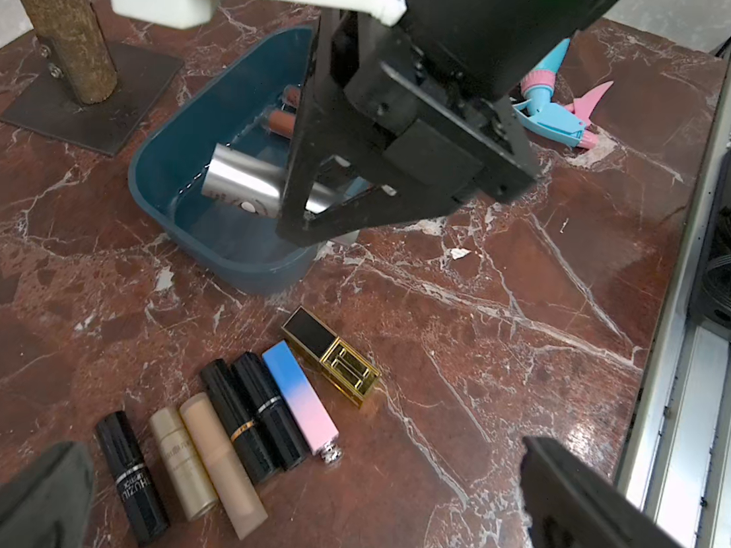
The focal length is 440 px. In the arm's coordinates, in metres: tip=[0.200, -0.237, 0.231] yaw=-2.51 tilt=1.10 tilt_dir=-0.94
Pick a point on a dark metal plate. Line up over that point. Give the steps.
Dark metal plate: at (96, 126)
Where the gripper would land: (305, 524)
Gap right in the image: about -0.212 m
Gap up in the image: about 0.321 m
Image right, in the arm's axes = (cos(yaw), sin(yaw)) = (cos(-2.51), sin(-2.51)) = (-0.807, -0.590)
Image up, in the arm's axes = (-sin(yaw), cos(yaw)) = (0.590, -0.807)
Move = gap right * image right + gap up * image up = -0.212 * (-0.807, -0.590) + 0.321 * (0.590, -0.807) = (0.360, -0.134) m
Target = tip + move = (0.200, -0.237) + (0.360, -0.134) = (0.560, -0.371) m
Length of the move = sqrt(0.360^2 + (-0.134)^2) = 0.384 m
Lined up already (within 0.02 m)? 0.384 >= 0.02, so no
